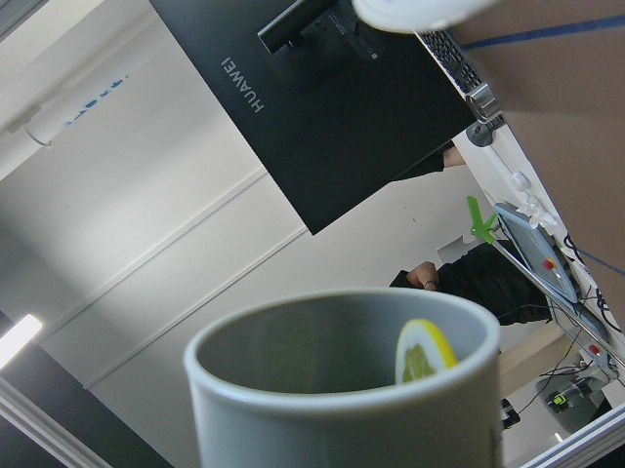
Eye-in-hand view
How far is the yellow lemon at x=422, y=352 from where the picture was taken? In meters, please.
0.142 meters

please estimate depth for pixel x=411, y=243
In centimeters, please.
276.7 centimeters

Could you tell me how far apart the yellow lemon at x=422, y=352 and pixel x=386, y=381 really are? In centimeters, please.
2.3 centimeters

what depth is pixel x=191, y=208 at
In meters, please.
2.684 meters

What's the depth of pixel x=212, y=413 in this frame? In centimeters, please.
10.5 centimeters

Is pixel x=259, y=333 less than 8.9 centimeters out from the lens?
no

